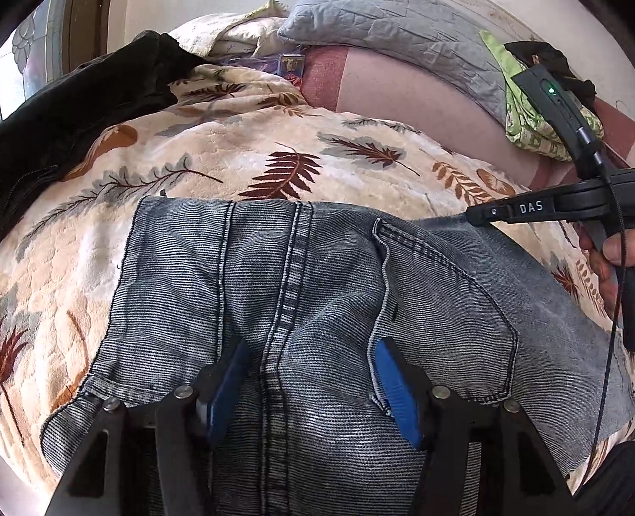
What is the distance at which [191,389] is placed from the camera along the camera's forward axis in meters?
0.07

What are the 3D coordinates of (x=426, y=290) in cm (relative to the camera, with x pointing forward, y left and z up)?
(14.1, -6.4, -1.8)

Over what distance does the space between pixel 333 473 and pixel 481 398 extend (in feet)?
0.30

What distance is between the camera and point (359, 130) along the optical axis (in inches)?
16.67

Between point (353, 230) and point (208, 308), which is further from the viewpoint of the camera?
point (353, 230)

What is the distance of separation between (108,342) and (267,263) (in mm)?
90

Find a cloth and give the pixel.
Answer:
(534, 126)

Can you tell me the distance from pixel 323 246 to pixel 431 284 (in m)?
0.07

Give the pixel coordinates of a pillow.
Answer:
[387, 29]

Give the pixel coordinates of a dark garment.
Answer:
(80, 101)

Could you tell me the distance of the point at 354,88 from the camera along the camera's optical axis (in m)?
0.50

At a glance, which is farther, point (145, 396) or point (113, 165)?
point (113, 165)

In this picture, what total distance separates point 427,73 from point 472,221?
514 mm

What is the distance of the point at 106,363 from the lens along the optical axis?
8.1cm

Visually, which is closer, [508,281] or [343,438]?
[343,438]

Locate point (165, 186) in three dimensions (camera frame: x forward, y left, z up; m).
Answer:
(0.196, 0.135, 0.066)

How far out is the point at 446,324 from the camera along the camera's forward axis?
0.13m

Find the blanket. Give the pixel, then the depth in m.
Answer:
(211, 155), 0.235 m

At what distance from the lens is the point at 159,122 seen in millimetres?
273

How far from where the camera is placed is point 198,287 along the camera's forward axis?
0.357ft

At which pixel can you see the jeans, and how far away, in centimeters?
(312, 290), 11.9 centimeters

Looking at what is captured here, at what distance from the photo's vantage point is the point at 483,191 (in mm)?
354
